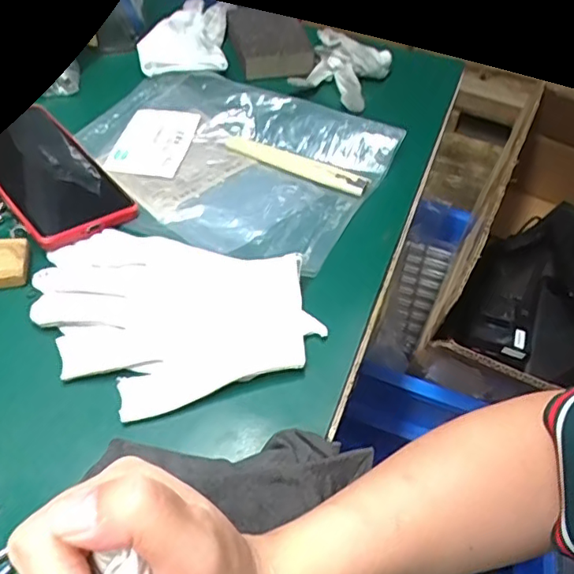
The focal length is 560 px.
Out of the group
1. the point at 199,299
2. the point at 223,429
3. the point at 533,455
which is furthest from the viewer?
the point at 199,299

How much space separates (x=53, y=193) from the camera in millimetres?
641

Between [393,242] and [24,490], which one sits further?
[393,242]

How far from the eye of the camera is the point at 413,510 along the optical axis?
0.835 ft

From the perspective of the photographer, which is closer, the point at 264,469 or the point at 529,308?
the point at 264,469

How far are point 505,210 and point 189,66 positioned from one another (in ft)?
1.673

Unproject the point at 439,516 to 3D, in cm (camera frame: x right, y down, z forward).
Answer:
(7.0, 10.5, 25.6)

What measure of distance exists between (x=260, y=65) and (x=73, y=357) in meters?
0.313

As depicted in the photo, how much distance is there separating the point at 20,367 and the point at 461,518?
0.835 feet

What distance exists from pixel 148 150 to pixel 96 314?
159 millimetres

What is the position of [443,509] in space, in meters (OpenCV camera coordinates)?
(0.072, 0.103, 0.259)

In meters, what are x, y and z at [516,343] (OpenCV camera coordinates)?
(0.252, 0.062, 0.618)

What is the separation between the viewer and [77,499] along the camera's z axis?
0.172m

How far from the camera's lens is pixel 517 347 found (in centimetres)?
61.5

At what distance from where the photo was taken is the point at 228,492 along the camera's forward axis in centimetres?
27.3

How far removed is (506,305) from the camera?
2.023ft

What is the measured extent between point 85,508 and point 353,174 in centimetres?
31.9

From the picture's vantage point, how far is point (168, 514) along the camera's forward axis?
6.65 inches

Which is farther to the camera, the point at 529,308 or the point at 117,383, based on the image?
the point at 529,308

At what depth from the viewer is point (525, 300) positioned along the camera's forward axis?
64.1cm

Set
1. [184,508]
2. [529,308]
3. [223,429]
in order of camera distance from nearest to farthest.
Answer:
[184,508], [223,429], [529,308]

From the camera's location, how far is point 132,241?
38.2 centimetres

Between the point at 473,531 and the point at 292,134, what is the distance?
31.9cm
